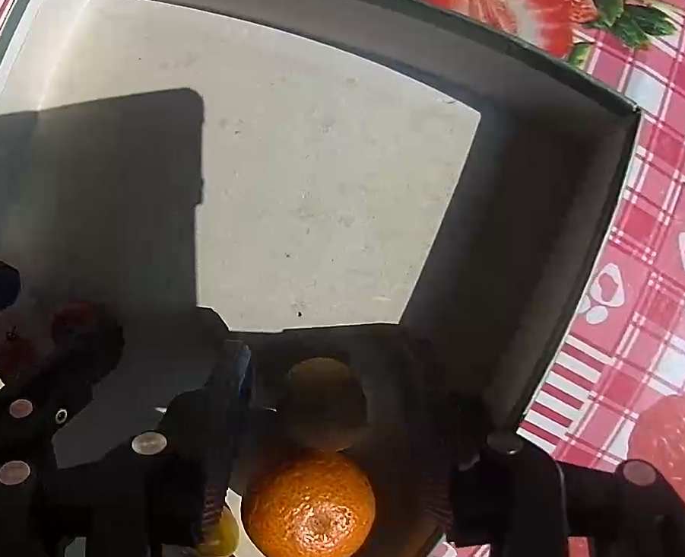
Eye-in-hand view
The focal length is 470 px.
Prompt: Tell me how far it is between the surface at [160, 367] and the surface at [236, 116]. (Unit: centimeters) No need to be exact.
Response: About 9 centimeters

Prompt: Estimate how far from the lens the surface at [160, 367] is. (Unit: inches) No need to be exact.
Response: About 6 inches

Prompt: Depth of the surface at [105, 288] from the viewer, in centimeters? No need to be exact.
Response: About 16 centimeters

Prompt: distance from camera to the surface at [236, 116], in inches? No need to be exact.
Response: About 6 inches

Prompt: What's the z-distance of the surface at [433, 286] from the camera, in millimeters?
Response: About 132 millimeters

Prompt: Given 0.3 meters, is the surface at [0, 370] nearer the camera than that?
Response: Yes

